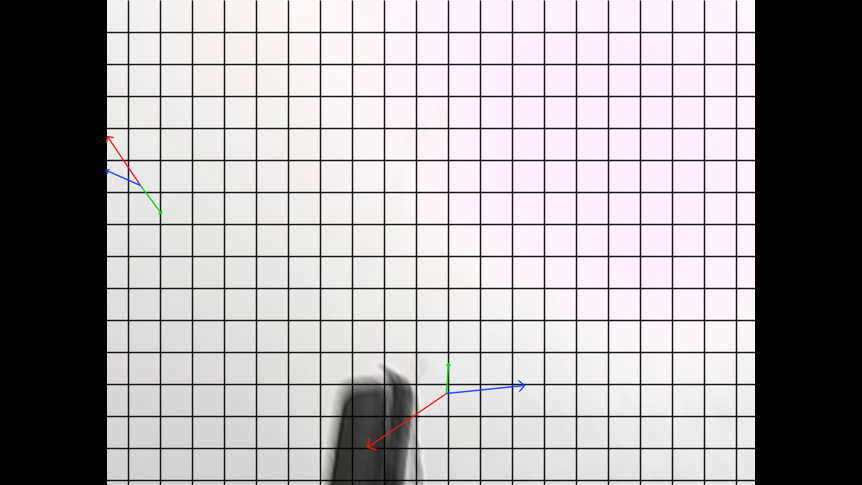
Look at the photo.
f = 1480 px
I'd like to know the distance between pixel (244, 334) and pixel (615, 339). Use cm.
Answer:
~6.7 cm.
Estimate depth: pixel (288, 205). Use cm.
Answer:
~27.0 cm.
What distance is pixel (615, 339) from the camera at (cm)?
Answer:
~26.5 cm.
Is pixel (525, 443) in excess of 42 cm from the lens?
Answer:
No.
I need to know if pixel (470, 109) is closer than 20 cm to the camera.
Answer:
No.
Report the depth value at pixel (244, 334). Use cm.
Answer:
~26.1 cm.
